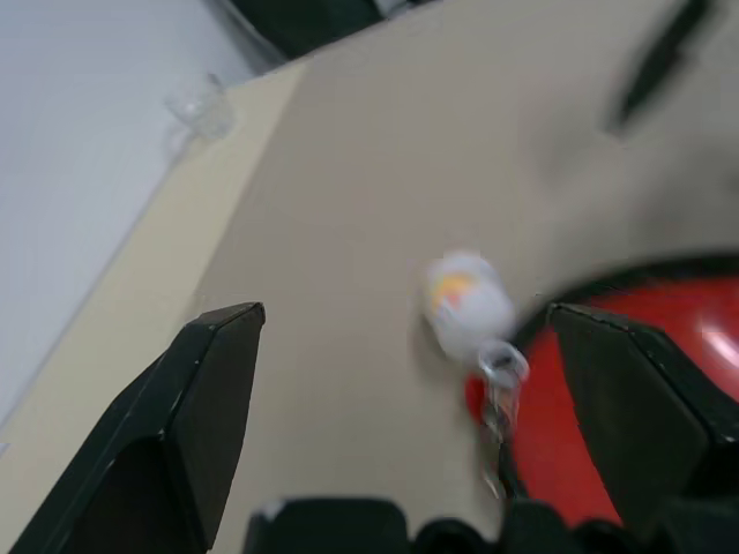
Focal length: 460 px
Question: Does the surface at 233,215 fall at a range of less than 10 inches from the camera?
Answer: No

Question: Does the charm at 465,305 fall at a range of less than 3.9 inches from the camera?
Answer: No

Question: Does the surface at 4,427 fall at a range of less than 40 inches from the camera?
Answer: Yes

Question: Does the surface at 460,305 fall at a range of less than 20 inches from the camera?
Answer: Yes

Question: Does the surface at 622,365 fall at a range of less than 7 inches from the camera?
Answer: Yes

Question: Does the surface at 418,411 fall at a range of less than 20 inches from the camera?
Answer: Yes

